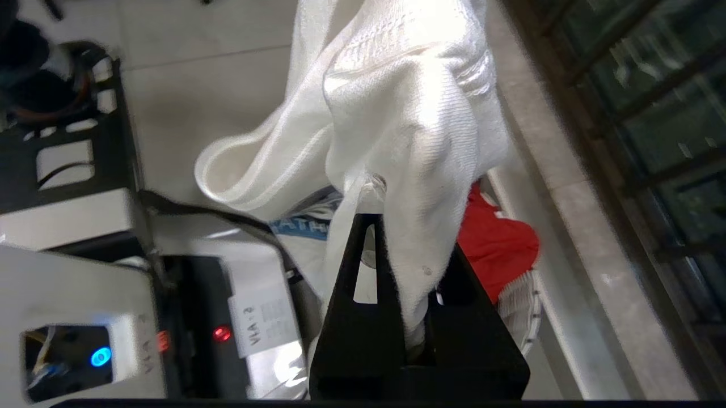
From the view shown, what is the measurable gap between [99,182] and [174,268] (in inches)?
9.12

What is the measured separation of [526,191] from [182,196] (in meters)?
0.89

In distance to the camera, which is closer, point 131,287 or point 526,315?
point 131,287

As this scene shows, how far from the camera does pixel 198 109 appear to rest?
1.10 metres

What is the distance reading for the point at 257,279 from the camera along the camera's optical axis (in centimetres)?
65.1

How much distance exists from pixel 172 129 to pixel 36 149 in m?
0.62

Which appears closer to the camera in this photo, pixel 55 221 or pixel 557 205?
pixel 55 221

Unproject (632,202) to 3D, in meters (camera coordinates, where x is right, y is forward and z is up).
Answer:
(0.507, 0.685, 0.005)

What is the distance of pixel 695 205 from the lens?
2.012ft

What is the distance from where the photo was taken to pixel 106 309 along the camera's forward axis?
34.2 cm

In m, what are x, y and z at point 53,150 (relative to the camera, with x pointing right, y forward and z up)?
(-0.422, 0.493, 0.074)

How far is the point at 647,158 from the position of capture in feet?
2.21

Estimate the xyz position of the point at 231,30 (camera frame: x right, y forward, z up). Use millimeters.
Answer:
(-436, 1192, 572)

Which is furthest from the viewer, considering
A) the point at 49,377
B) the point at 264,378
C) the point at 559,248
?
the point at 559,248

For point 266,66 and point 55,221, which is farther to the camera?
point 266,66

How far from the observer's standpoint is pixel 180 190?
1.01m

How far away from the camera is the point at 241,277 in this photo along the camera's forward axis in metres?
0.65

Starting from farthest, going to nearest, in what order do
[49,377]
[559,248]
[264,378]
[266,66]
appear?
[266,66]
[559,248]
[264,378]
[49,377]

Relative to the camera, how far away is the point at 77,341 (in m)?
0.41

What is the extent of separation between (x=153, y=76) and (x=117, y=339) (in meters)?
1.01

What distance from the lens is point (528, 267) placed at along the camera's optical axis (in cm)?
59.3

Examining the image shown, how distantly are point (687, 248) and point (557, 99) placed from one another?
373mm

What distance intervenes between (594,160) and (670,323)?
12.83 inches
